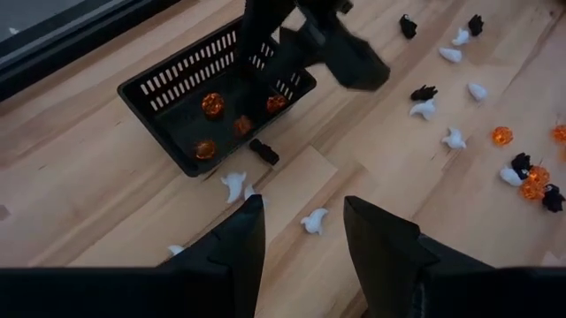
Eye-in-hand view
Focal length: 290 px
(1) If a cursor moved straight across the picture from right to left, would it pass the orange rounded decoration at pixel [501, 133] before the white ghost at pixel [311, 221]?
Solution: yes
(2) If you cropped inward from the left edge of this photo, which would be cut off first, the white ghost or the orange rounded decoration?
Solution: the white ghost
